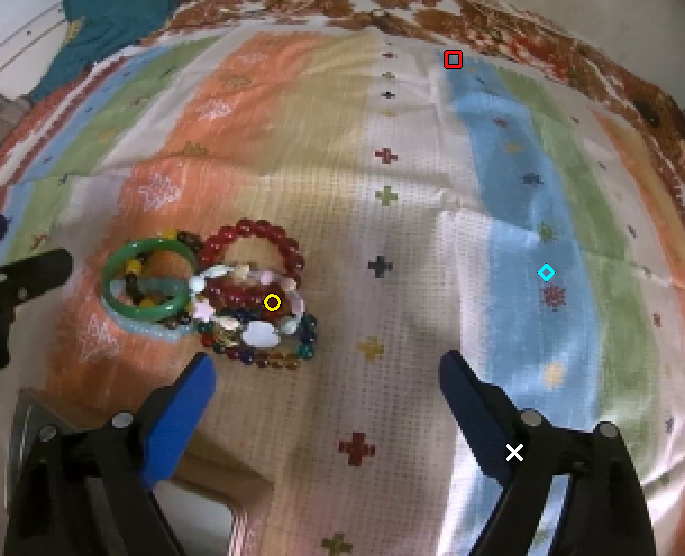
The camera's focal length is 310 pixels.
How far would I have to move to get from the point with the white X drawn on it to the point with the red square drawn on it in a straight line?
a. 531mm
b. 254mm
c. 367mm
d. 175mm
a.
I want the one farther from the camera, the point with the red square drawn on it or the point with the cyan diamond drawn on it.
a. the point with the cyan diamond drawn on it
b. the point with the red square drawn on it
b.
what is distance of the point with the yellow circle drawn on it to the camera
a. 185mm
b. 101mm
a.
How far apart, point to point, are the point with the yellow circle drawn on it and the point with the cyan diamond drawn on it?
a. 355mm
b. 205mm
b.
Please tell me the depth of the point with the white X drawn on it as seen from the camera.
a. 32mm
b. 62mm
b.
